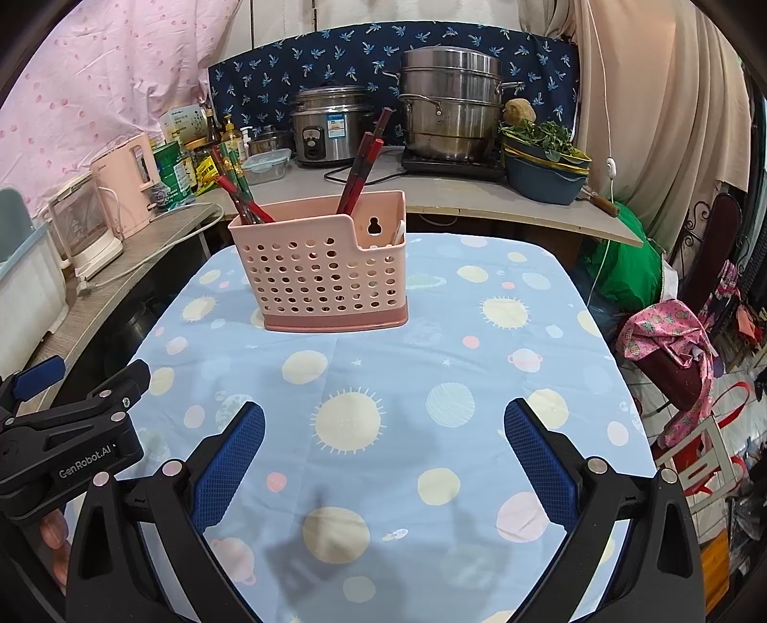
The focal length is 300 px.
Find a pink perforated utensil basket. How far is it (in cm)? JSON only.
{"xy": [315, 271], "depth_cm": 30.0}
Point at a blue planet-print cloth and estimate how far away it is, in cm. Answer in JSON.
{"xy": [384, 500], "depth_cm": 21.1}
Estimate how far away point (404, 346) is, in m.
0.331
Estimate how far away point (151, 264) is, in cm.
42.0
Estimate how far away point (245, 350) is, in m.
0.339
